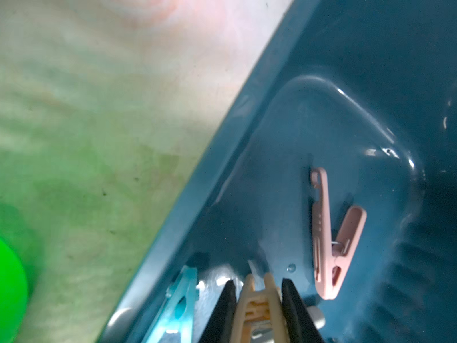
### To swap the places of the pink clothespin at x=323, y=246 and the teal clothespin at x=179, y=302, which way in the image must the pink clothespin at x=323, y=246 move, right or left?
left

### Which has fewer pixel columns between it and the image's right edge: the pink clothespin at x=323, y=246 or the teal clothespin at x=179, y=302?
the pink clothespin

